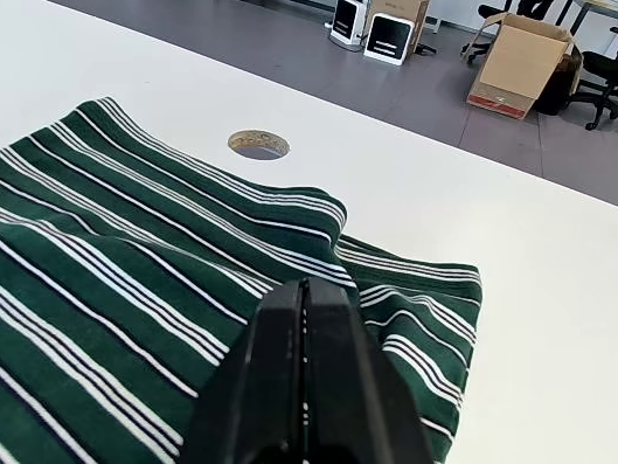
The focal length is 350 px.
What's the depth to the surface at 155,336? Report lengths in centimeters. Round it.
Approx. 14 cm.
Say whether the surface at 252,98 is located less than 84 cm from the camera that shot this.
Yes.
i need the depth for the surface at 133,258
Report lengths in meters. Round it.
Approx. 0.16 m.
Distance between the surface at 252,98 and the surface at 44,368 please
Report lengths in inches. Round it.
Approx. 11 in.
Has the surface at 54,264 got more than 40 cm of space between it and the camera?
No.
